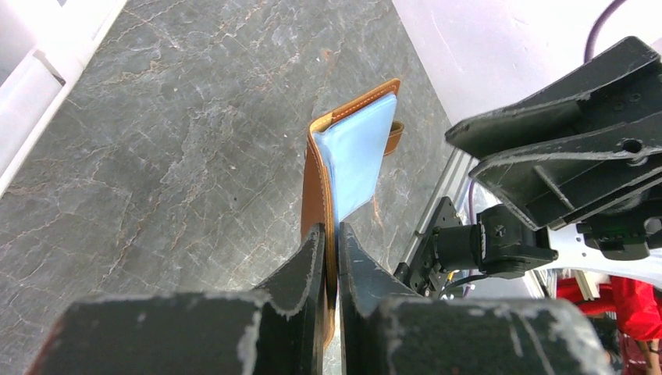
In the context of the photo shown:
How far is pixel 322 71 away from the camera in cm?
40.4

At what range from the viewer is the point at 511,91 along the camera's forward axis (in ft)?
2.02

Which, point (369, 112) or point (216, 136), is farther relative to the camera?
point (216, 136)

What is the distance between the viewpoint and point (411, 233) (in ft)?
1.55

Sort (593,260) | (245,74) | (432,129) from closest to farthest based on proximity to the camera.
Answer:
(245,74), (593,260), (432,129)

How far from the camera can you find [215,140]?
0.926 ft

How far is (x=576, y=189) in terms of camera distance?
0.627 feet

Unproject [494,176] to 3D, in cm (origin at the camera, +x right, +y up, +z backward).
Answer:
(8.0, 0.6, -17.1)

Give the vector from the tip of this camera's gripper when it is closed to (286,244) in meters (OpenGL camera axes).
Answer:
(-0.044, -0.033, -0.165)

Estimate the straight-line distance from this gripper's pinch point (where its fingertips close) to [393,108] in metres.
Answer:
0.09

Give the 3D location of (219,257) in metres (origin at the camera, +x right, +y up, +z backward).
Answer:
(-0.091, -0.054, -0.264)

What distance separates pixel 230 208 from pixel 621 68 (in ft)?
0.90

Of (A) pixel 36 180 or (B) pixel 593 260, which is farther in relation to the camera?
(B) pixel 593 260

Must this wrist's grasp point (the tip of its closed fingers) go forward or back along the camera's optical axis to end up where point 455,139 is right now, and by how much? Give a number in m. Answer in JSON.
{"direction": "forward", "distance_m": 0.024}

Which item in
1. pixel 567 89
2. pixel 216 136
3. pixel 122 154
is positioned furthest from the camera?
pixel 216 136

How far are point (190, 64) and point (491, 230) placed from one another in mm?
379

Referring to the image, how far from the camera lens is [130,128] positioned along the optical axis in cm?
23.5

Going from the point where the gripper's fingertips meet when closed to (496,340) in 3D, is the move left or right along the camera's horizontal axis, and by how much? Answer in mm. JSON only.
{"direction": "right", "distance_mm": 17}

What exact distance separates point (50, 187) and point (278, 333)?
0.23 metres

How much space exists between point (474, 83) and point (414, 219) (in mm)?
324

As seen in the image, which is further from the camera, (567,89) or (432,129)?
(432,129)

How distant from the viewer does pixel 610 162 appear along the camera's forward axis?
0.18m

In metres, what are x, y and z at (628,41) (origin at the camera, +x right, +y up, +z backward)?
(0.162, 0.081, -0.186)

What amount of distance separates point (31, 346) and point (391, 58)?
1.730 ft

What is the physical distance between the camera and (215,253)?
0.26m

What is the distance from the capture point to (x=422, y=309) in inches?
1.30

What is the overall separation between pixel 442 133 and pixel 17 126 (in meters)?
0.58
